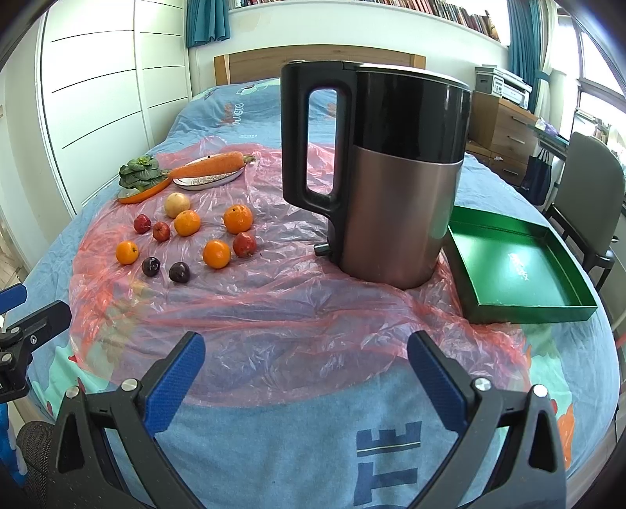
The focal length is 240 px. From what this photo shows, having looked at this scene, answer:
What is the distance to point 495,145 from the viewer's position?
45.50 inches

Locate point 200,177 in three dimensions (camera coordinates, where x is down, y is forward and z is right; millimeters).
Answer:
(-201, 508, -249)

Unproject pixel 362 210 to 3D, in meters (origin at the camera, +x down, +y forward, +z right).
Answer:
(-0.052, 0.234, 0.057)

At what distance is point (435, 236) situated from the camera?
0.234 m

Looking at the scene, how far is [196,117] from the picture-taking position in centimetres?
103.8

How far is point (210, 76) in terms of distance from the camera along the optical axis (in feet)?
4.616

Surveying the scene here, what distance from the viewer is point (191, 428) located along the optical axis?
158mm

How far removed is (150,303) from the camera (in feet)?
0.837

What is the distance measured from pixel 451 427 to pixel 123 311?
0.347 m

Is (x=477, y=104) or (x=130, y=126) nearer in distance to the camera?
(x=130, y=126)

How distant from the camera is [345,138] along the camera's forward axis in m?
0.202

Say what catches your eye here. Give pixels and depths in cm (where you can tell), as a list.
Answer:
- kettle (394, 176): 19.1 cm
- empty green tray (517, 269)

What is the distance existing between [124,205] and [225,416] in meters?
0.556

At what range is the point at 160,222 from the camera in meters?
0.345

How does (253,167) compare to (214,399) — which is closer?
(214,399)

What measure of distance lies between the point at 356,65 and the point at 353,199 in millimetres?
133

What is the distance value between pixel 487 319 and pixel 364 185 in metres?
0.202

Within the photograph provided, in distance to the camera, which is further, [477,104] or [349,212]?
[477,104]
